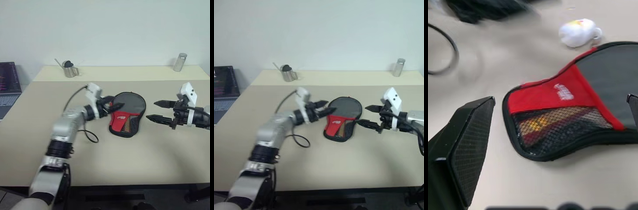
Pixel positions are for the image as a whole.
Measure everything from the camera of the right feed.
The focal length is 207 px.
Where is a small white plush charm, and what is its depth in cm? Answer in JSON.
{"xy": [579, 32], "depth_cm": 34.5}
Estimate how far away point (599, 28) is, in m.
0.381
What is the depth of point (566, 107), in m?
0.253
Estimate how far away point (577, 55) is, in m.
0.347
